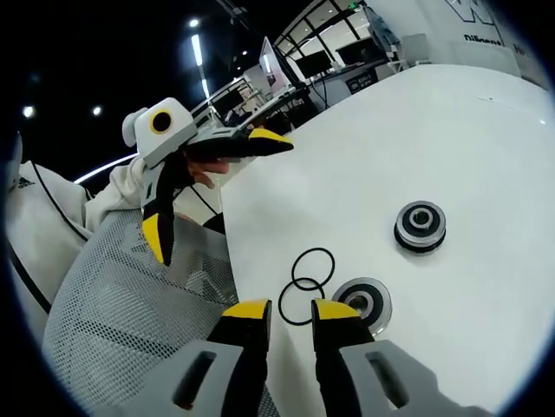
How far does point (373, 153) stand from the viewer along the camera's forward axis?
0.748 ft

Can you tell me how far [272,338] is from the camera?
128 mm

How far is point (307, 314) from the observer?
0.13 m

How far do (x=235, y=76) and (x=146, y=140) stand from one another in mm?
5390

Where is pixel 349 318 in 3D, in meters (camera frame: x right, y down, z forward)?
(0.030, 0.051, 0.075)

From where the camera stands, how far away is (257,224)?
263 millimetres

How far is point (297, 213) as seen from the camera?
0.23 m

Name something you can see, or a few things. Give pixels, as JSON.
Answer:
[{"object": "rings", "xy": [306, 287]}]

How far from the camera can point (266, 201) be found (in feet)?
0.97

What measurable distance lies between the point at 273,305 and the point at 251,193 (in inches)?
9.61

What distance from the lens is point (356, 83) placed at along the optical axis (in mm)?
1570

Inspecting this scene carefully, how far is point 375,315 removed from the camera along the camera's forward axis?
0.09m

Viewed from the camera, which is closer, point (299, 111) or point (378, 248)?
point (378, 248)

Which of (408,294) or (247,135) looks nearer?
(408,294)

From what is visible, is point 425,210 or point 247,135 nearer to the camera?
point 425,210

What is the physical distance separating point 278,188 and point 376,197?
172 mm

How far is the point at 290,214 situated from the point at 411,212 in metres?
0.15

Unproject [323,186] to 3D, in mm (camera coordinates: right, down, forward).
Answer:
(48, -37, 239)
